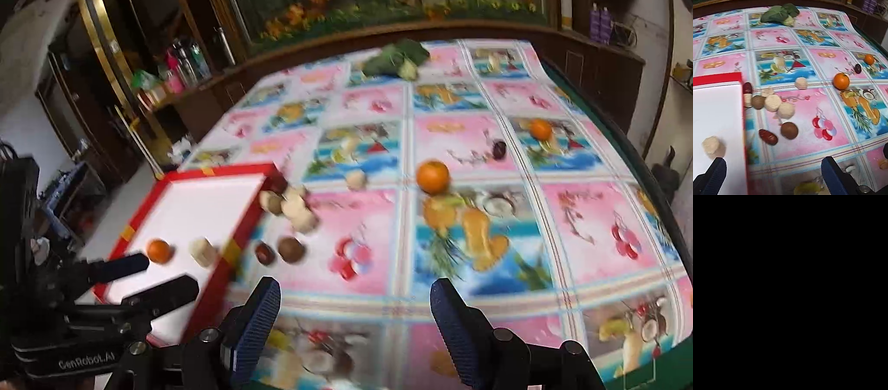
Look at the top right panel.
- camera depth of the green leafy vegetable at column 780, row 14: 47.6 cm
- estimated 3D distance, the flowered tablecloth at column 857, row 108 to the pale beige round fruit at column 712, row 146: 27.4 cm
- the brown ball at column 790, row 130 z-depth: 22.6 cm
- the dark plum at column 857, row 68 depth value: 34.1 cm
- the brown ball at column 790, row 130 width: 2.8 cm
